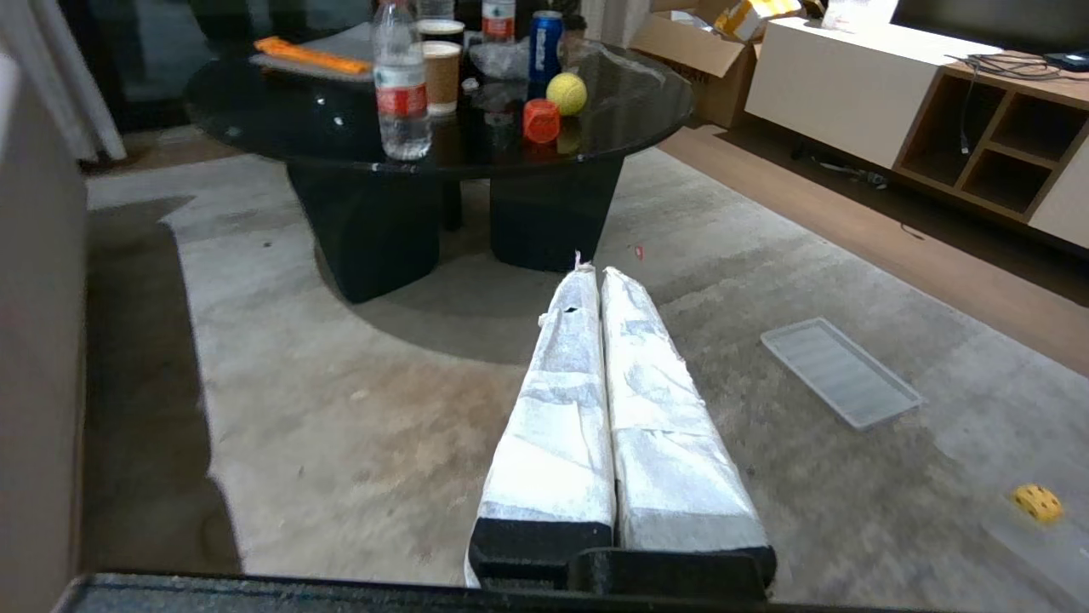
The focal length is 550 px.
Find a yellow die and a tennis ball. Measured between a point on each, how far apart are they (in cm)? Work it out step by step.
Yellow die: pixel (1034, 496), depth ≈ 83.2 cm
Tennis ball: pixel (565, 92), depth ≈ 88.9 cm
Offset across the image ≈ 95.8 cm
Depth offset = 88.9 - 83.2 = 5.7 cm
Distance = sqrt(offset across the image^2 + depth offset^2) = sqrt(95.8^2 + 5.7^2) = 96.0 cm
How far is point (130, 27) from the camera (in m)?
1.67
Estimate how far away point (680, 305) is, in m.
1.25
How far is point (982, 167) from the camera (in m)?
1.55
